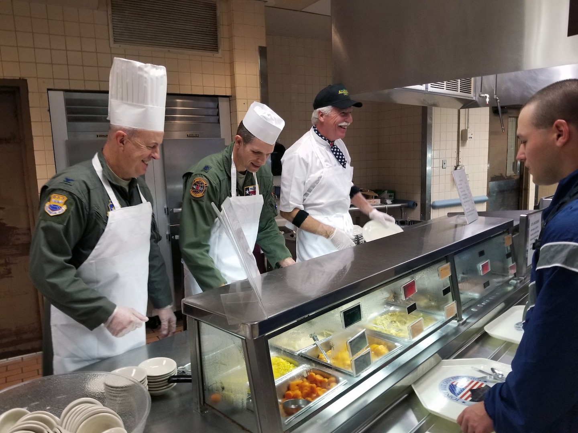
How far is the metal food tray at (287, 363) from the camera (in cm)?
140.9
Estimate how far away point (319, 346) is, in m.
1.403
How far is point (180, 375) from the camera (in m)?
1.269
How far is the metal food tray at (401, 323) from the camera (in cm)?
162.5
